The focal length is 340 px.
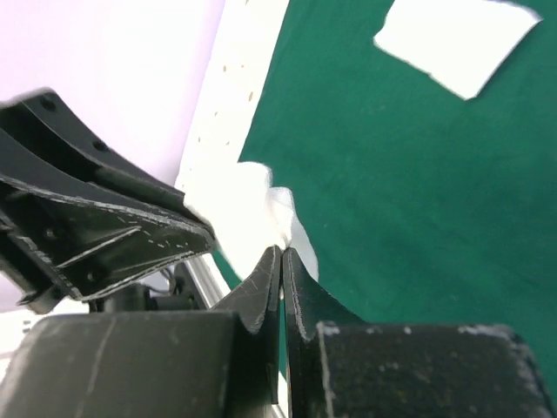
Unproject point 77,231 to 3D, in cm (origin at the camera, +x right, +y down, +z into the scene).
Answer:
(-10.4, 0.8, 17.0)

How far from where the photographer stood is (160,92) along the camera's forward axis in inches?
24.39

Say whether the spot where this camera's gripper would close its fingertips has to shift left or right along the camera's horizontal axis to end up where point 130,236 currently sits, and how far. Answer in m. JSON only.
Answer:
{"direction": "left", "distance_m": 0.074}

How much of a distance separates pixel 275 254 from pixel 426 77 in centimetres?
20.1

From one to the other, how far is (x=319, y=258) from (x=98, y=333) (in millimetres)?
302

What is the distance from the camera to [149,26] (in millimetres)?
559

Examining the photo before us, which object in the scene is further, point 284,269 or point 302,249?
point 302,249

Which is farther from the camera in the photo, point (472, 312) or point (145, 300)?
point (145, 300)

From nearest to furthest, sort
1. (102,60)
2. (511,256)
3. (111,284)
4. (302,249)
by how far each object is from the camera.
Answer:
1. (302,249)
2. (111,284)
3. (511,256)
4. (102,60)

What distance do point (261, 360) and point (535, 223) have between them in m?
0.205

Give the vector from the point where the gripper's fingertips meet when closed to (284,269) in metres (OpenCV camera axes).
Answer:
(0.001, 0.001, -0.032)

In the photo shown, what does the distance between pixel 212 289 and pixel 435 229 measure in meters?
0.357

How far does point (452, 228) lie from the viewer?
0.229m

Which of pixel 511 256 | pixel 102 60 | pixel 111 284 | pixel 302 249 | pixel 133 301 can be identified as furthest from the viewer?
pixel 102 60

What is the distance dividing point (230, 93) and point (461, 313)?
0.434 metres

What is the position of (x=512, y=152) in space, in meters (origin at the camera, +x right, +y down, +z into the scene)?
(0.137, -0.037, 0.204)

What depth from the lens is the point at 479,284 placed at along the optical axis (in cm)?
21.3

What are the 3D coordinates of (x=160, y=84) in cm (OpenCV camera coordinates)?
(-22.5, -23.3, 61.3)

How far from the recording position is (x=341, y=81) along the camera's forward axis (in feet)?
1.070

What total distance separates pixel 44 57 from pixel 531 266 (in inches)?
26.05

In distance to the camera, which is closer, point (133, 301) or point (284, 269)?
point (284, 269)

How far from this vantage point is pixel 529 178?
19.6 centimetres

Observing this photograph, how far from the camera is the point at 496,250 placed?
0.207 metres

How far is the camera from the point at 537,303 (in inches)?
7.39

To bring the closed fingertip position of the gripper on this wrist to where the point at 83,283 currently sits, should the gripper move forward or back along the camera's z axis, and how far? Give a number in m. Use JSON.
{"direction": "forward", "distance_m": 0.026}

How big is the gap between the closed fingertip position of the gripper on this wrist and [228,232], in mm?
29

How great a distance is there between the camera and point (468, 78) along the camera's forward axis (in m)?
0.228
